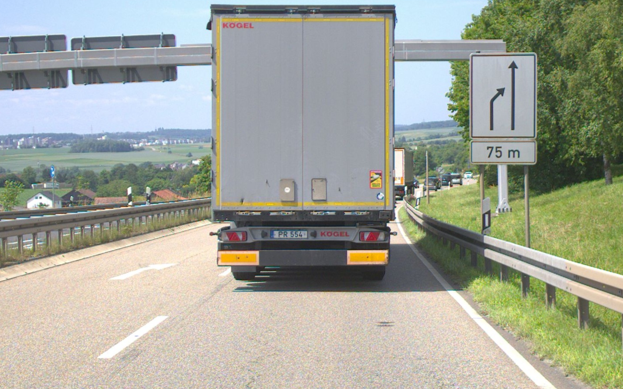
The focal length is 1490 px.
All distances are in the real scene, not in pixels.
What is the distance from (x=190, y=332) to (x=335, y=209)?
17.1 ft

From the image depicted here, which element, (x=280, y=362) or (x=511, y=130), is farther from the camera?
(x=511, y=130)

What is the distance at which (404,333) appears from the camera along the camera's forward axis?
15.3 m

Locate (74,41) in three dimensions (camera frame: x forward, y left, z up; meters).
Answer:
(57.05, 9.01, 5.79)

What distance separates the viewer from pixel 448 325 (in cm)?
1616

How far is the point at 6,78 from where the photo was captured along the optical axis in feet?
188

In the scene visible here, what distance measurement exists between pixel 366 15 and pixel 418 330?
5.86 meters

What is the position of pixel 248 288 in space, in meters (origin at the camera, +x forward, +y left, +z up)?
(21.93, 0.93, -1.37)

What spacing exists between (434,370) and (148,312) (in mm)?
6329

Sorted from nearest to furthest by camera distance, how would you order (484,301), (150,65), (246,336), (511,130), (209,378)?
(209,378), (246,336), (484,301), (511,130), (150,65)

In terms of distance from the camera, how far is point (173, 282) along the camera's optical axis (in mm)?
23149

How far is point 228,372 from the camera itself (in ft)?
39.6

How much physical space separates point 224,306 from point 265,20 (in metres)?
4.07

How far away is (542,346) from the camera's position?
13539 millimetres

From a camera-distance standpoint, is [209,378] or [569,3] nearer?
[209,378]

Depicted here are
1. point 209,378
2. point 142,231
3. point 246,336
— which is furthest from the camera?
point 142,231

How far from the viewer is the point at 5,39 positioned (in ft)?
188

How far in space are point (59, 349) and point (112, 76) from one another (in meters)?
43.8

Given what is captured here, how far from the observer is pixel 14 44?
57.2 meters

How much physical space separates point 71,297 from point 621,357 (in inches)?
412

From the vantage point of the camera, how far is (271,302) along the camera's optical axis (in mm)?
19343

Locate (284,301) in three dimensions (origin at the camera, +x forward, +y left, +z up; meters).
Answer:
(19.69, 0.35, -1.40)

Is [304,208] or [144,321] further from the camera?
[304,208]
